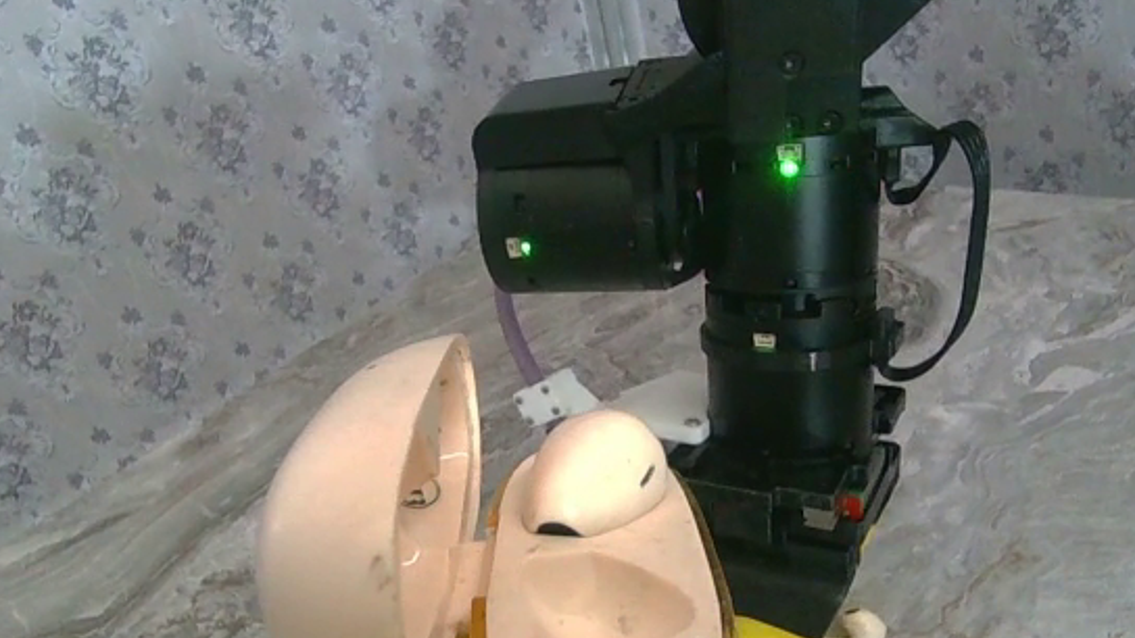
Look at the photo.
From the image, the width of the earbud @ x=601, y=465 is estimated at 15 mm.
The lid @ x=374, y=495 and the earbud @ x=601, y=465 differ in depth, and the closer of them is the lid.
